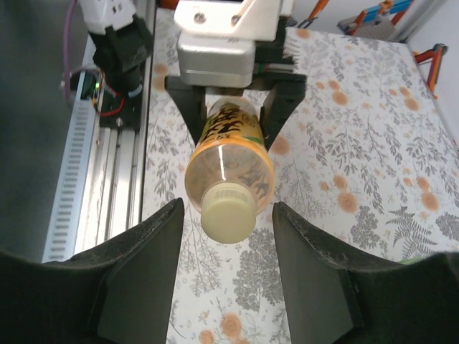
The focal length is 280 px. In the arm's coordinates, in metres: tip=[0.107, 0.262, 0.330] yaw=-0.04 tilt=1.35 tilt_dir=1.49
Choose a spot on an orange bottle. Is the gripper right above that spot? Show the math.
Orange bottle: at (229, 154)
Going straight down, the gripper lands at: (227, 207)
Gap right in the image ≈ 0.002 m
Gap up in the image ≈ 0.038 m
Image right, in the arm's axes = (cos(yaw), sin(yaw)) = (cos(-0.04), sin(-0.04)) = (0.999, -0.040)
Image up, in the arm's axes = (-sin(yaw), cos(yaw)) = (0.040, 0.999)
Move = gap right · image right + gap up · image up = 0.002 · (0.999, -0.040) + 0.038 · (0.040, 0.999) = (0.004, 0.038) m
Goal = tip + move = (0.107, 0.262) + (0.004, 0.038) = (0.111, 0.300) m
Length of the move = √(0.004² + 0.038²) = 0.038 m
Lined up (within 0.02 m)? 0.038 ≥ 0.02, so no
